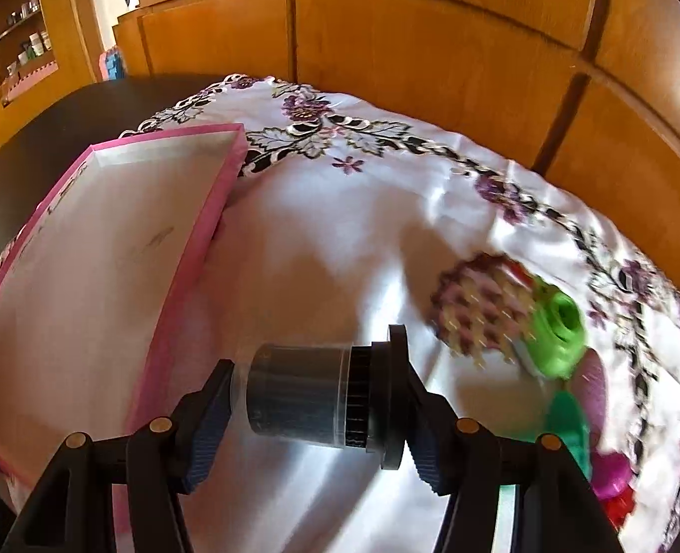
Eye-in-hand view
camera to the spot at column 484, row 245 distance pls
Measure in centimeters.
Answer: Close to 21.6 cm.
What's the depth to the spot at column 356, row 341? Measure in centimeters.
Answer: Around 16.5 cm.
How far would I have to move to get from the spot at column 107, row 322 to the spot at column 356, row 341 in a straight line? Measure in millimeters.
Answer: approx 154 mm
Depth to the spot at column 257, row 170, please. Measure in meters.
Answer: Somewhere near 0.249 m.
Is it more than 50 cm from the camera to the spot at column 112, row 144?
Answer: No
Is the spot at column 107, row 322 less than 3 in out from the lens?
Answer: No
